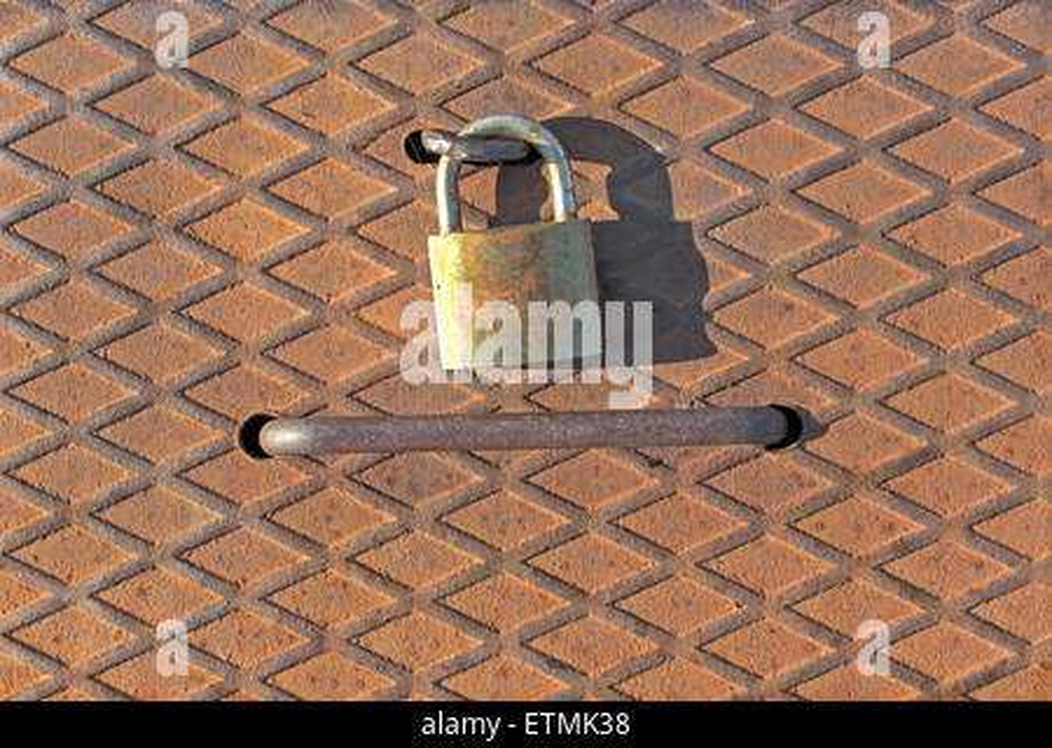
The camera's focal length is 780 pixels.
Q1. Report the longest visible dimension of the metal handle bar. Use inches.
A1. That's around 6.8 in.

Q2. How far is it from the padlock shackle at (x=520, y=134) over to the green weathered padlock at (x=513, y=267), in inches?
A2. 1.5 in

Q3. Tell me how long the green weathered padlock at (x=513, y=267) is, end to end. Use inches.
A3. Roughly 2.8 in.

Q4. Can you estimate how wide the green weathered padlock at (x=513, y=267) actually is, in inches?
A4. The green weathered padlock at (x=513, y=267): about 1.9 in.

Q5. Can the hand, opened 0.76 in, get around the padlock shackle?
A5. no

